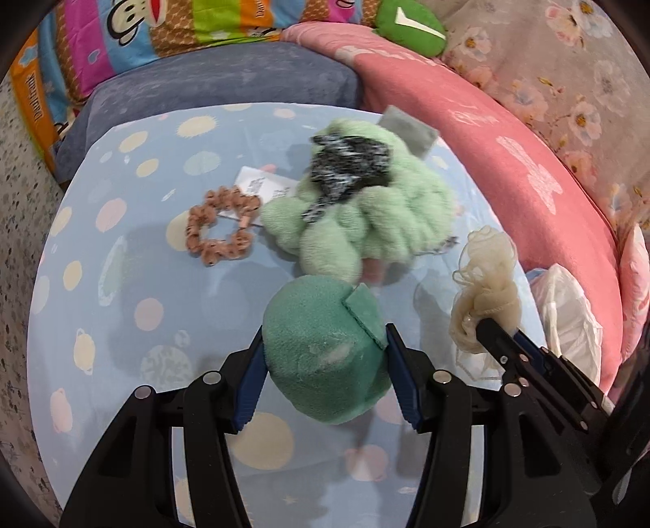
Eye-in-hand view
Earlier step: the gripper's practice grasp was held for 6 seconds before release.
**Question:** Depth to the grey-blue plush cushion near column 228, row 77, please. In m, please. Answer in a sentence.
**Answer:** Its depth is about 0.415 metres.

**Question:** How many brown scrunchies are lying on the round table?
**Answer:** Just one.

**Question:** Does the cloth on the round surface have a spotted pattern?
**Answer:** Yes, it is covered in pale spots of different colours.

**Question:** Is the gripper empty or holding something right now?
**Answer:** It is holding a soft green plush item between its two jaws.

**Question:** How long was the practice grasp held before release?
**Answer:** 6 seconds.

